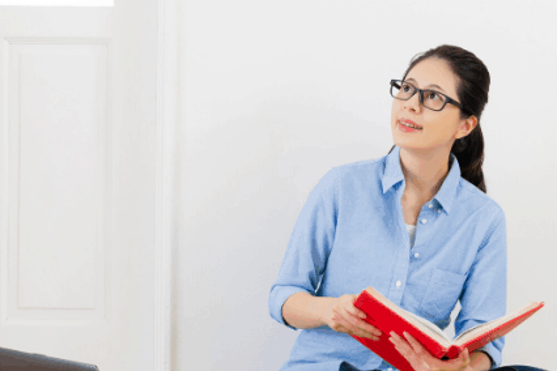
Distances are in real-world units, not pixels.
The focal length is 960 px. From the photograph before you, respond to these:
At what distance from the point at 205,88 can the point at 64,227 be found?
480mm

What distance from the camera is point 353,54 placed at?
7.55 ft

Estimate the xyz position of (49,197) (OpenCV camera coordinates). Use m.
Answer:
(-0.55, 0.03, 2.28)

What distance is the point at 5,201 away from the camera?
2265mm

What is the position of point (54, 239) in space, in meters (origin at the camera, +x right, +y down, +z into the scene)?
(-0.54, 0.13, 2.28)

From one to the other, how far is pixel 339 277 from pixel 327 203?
6.1 inches

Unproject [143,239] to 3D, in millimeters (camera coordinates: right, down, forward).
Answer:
(-328, 131, 2297)

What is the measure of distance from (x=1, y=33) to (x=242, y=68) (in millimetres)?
587

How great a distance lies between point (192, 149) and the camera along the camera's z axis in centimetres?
227

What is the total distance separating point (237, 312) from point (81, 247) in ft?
1.33

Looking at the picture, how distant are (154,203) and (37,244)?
0.30 meters

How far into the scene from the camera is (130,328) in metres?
2.31

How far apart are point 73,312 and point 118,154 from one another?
1.31 ft

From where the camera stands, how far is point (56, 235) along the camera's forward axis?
7.49ft

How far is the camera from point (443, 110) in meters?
1.95

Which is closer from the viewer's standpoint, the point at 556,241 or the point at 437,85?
the point at 437,85

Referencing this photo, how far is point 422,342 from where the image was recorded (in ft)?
5.50

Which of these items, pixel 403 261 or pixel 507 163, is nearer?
pixel 403 261

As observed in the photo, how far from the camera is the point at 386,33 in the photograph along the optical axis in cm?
231

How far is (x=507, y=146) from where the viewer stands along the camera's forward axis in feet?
7.71

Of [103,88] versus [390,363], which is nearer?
[390,363]
